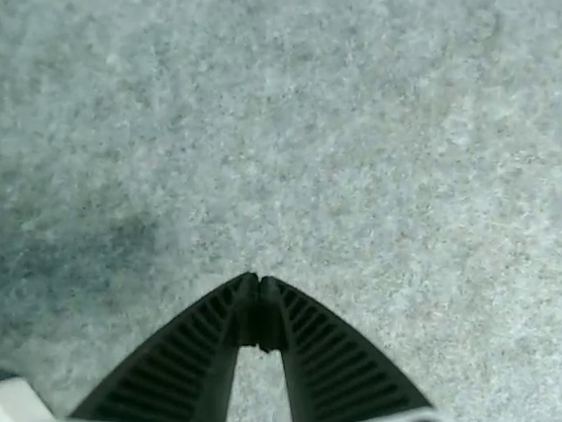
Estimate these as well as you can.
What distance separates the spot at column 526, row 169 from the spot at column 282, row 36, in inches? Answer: 4.4 inches
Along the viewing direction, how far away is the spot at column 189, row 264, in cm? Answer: 17.7 centimetres
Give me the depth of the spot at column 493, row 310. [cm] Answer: 18.7 centimetres
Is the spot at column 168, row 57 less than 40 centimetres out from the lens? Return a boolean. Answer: true
